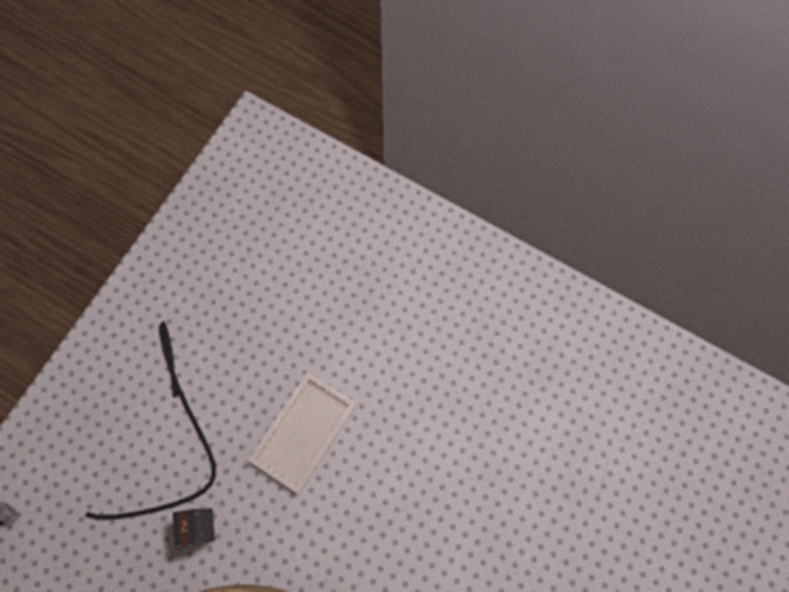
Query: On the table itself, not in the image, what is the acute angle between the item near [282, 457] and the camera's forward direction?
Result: 31°.
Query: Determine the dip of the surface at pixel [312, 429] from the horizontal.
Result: 0°.
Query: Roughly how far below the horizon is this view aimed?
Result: 74°.
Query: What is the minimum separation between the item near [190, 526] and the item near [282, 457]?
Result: 0.05 m.
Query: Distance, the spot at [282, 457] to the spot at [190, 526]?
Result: 0.10 m.
